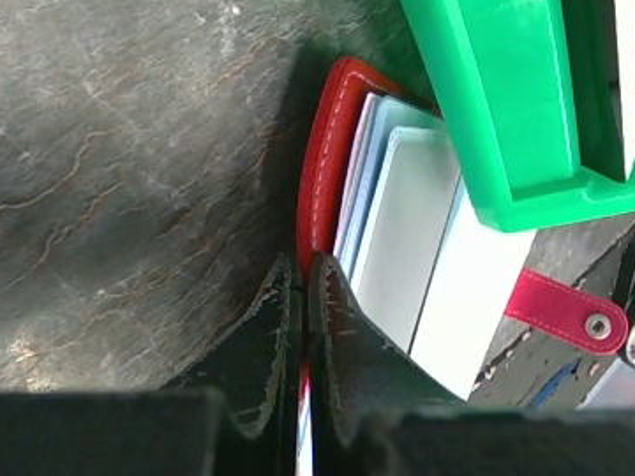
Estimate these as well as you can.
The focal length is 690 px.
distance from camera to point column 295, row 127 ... 16 centimetres
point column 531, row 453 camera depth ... 3 centimetres
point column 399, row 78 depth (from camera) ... 18 centimetres
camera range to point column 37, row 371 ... 13 centimetres
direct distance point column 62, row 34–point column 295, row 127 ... 6 centimetres
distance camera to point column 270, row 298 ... 12 centimetres
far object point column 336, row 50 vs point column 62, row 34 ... Point column 336, row 50
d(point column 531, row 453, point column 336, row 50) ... 14 centimetres
